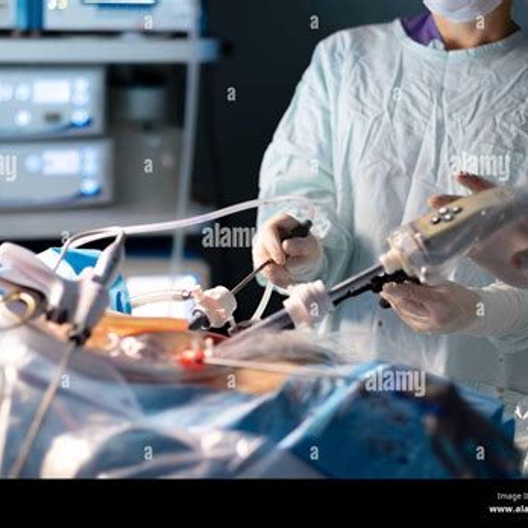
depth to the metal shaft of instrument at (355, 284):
2.6 m.
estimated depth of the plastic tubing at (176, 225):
2.8 m.
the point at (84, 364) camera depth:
2.5 m.
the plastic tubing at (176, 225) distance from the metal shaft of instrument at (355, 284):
0.3 m.
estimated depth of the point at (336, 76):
2.8 m.
